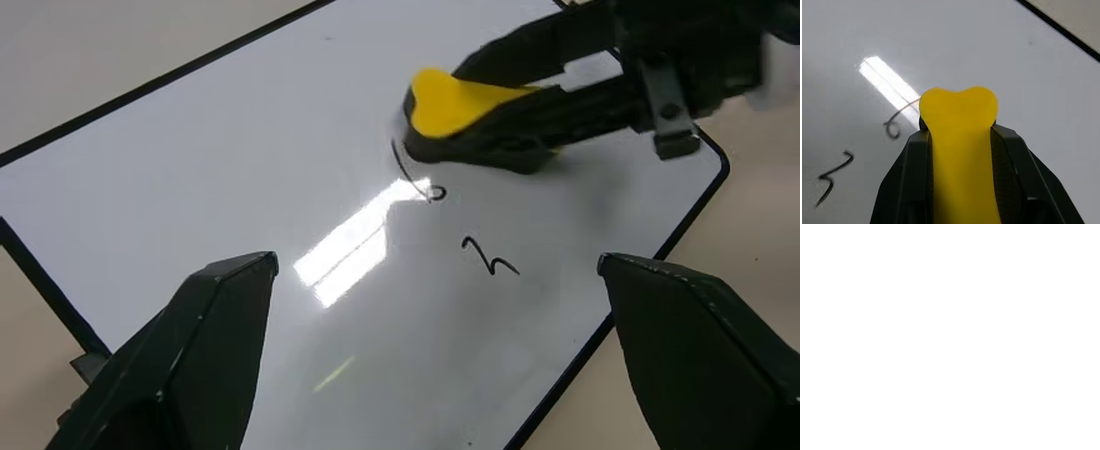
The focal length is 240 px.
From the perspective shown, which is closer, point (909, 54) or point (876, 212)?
point (876, 212)

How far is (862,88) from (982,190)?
0.083m

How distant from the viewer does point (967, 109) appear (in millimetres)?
98

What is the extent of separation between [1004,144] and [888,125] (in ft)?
0.215

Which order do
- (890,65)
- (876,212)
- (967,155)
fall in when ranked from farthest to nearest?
(890,65) → (967,155) → (876,212)

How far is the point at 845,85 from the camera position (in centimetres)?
12.6

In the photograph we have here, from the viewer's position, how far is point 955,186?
88 mm

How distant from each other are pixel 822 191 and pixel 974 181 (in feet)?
0.236

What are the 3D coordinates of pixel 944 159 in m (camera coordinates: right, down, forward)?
(-0.003, 0.018, 0.091)

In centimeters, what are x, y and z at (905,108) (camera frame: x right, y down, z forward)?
(-2.4, -0.2, 12.5)

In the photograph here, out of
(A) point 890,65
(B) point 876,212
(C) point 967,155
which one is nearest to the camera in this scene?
(B) point 876,212

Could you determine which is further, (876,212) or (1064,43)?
(1064,43)

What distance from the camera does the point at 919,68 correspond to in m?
0.132

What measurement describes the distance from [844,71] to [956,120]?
0.244 ft

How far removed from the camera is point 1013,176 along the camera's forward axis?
0.068 meters

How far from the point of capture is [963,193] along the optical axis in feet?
0.284

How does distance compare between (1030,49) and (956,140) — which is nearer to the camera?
(956,140)

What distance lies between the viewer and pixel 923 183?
0.064 meters

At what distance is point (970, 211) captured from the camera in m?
0.085

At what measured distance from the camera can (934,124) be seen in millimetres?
95

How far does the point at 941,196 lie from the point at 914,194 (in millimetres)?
27

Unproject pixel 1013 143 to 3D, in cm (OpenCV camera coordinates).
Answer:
(2.1, 1.1, 7.9)
